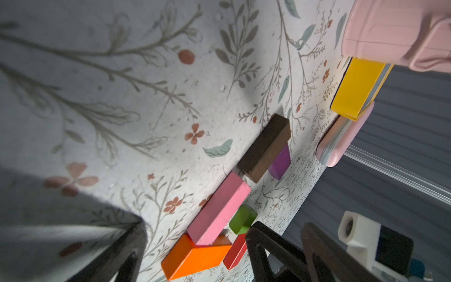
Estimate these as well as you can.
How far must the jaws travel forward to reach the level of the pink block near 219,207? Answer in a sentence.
The axial distance from the jaws to the pink block near 219,207 is 31 millimeters.
